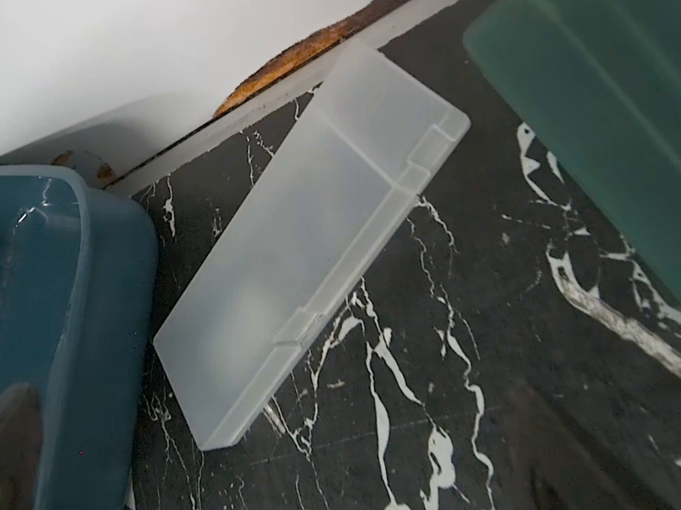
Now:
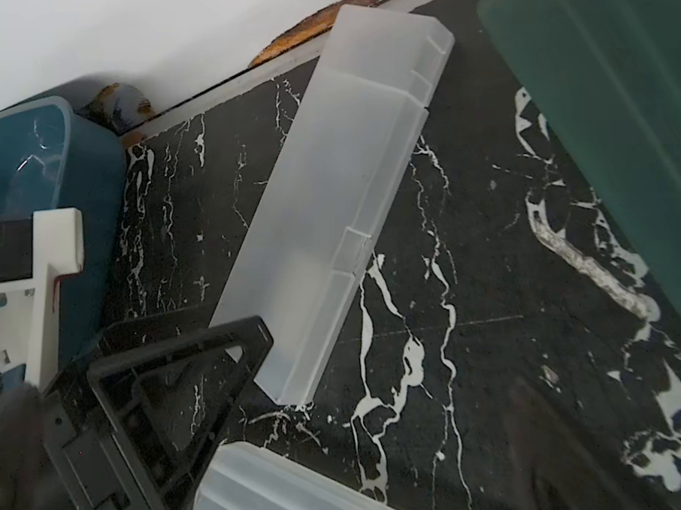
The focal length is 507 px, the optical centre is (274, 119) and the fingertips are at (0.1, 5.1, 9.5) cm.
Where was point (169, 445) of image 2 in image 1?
out of view
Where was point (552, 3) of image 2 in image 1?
[548, 26]
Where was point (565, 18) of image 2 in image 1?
[565, 42]
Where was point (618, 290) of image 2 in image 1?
[673, 358]
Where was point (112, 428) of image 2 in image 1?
out of view
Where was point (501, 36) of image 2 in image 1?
[493, 67]
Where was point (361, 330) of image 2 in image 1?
[375, 421]
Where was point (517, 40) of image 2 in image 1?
[511, 70]
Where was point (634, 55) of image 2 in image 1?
[654, 80]
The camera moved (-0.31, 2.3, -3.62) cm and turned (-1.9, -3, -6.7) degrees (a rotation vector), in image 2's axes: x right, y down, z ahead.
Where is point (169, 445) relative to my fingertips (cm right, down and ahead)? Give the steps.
In image 1: out of view, so can't triangulate
Depth by eye: about 19.4 cm
Right of the camera: about -4.0 cm
Down from the camera: about 11.7 cm
Offset = (right, down, depth) - fingertips = (-4.0, 11.7, 19.4) - (0.1, 5.1, 9.5) = (-4.1, 6.6, 9.9) cm
Between the fingers? no
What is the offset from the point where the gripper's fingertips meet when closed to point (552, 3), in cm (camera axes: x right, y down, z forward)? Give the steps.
In image 1: (548, 26)
Lens distortion: small
With the camera's turn undone = (548, 26) rotated by (1.9, 3, 6.7) degrees = (595, 41)
Disparity in x = 595 - 552 = 43 px
Pixels from centre = 595 - 274 = 321 px
Depth = (focal length * move right - pixels from centre * move ahead) / disparity = (507 * (-0.31) - 321 * (-3.62)) / 43 = (-157.17 - (-1162.02)) / 43 = 1004.85 / 43 = 23.4 cm
Right of the camera: about 13.0 cm
Down from the camera: about -5.0 cm
Offset = (right, down, depth) - fingertips = (13.0, -5.0, 23.4) - (0.1, 5.1, 9.5) = (12.9, -10.1, 13.9) cm
Between the fingers? no
